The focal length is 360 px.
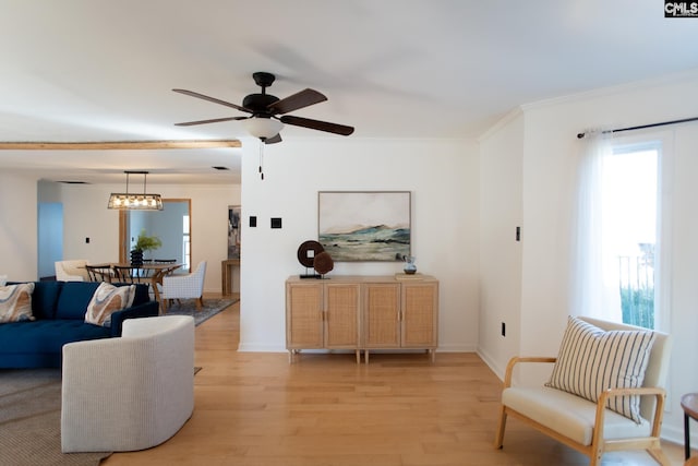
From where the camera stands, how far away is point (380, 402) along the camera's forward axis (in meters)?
2.97

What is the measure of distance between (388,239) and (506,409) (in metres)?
2.29

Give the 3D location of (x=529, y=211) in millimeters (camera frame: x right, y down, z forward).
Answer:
(1524, -184, 3057)

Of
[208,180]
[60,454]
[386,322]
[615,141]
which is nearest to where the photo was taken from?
[60,454]

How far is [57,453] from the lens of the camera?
224 centimetres

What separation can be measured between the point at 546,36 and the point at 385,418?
8.81 ft

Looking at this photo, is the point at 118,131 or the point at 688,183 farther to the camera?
the point at 118,131

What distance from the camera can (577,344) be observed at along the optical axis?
2.27 meters

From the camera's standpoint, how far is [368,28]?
1900 mm

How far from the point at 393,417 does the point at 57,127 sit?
14.2ft

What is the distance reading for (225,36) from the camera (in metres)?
1.98

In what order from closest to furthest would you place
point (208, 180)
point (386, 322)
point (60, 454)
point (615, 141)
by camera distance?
point (60, 454) < point (615, 141) < point (386, 322) < point (208, 180)

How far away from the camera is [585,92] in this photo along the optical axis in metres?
2.79

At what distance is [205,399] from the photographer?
299 cm

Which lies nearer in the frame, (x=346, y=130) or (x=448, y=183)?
(x=346, y=130)

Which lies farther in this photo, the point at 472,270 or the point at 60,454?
the point at 472,270

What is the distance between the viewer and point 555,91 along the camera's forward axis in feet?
9.09

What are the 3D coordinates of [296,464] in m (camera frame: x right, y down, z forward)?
(-0.32, 1.39, 2.17)

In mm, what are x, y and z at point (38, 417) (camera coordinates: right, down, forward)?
(-2265, 1346, 2643)

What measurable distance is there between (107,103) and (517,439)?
4.10m

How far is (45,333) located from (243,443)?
7.44 feet

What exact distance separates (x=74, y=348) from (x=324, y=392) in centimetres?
187

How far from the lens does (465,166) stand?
4250mm
